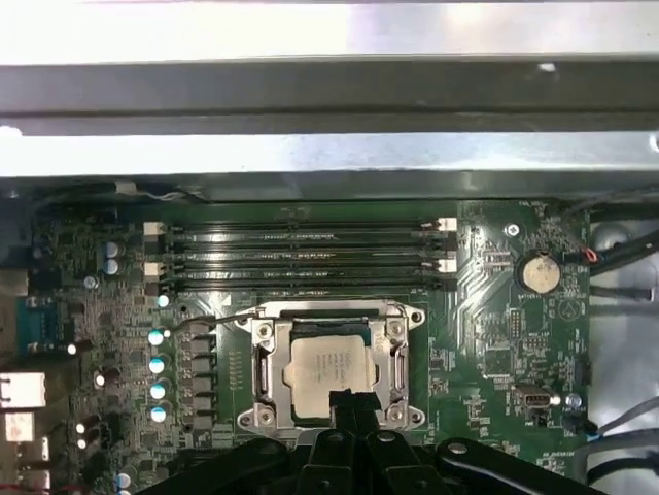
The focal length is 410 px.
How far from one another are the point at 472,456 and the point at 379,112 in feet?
0.296

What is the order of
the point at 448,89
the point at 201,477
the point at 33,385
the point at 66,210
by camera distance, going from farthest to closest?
the point at 66,210 > the point at 33,385 > the point at 201,477 > the point at 448,89

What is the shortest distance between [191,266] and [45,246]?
0.266 ft

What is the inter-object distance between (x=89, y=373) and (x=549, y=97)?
25.0 cm

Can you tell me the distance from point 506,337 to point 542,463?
7.6cm

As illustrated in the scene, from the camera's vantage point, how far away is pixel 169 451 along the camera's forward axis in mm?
226

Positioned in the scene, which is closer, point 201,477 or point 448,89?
point 448,89

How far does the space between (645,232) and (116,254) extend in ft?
0.986

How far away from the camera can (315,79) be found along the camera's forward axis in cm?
7.0

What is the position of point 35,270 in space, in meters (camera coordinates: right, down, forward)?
(-0.150, 0.009, 0.206)

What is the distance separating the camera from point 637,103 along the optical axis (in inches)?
2.80

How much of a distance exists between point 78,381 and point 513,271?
0.815ft

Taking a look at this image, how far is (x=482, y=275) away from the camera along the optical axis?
22.4 centimetres

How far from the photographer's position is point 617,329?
24.1cm

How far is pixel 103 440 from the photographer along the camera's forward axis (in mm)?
217

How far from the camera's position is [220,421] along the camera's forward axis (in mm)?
226

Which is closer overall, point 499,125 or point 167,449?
point 499,125

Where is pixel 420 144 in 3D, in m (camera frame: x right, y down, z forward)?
(0.016, -0.019, 0.072)

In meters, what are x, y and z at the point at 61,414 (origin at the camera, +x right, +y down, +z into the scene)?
(-0.145, 0.087, 0.217)

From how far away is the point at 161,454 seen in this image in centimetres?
22.7

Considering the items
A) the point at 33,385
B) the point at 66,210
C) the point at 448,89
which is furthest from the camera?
the point at 66,210

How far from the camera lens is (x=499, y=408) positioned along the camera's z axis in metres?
0.227

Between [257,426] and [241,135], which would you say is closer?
[241,135]
